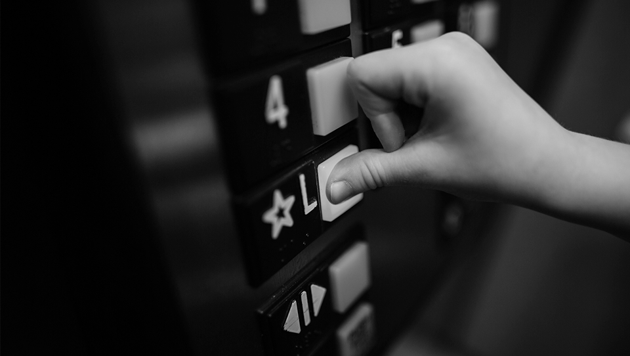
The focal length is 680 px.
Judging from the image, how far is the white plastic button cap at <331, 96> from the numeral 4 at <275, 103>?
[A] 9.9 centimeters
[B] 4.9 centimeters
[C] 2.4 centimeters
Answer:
[C]
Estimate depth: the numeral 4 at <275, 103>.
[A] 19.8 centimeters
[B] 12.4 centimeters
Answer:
[A]
